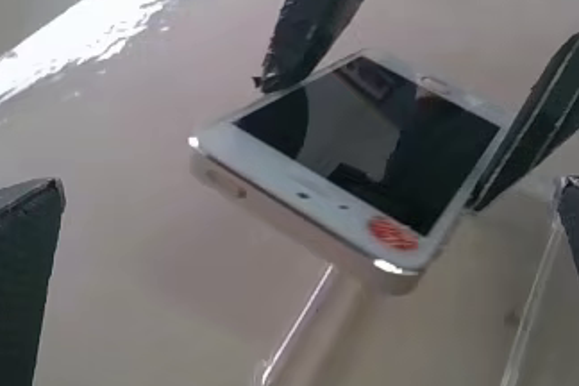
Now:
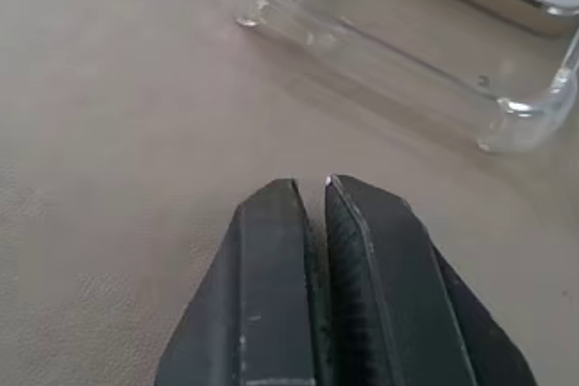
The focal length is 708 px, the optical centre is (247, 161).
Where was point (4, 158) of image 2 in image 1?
out of view
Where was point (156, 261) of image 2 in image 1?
out of view
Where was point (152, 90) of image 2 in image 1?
out of view
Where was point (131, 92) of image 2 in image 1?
out of view
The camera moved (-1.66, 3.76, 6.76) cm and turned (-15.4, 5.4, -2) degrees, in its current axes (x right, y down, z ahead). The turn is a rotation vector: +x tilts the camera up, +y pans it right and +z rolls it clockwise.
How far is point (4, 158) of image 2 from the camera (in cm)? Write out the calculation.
In image 1: out of view, so can't triangulate
Depth ≈ 11.0 cm
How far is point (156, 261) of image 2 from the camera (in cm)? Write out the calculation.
In image 1: out of view, so can't triangulate
Depth ≈ 10.3 cm
